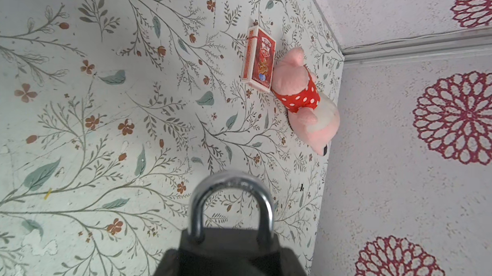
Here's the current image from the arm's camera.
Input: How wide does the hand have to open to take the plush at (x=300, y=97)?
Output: 6.9cm.
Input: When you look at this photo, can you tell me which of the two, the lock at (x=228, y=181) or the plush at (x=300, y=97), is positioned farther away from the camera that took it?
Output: The plush.
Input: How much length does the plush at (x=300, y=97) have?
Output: 17.2cm.
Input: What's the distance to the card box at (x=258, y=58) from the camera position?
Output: 43.8cm.
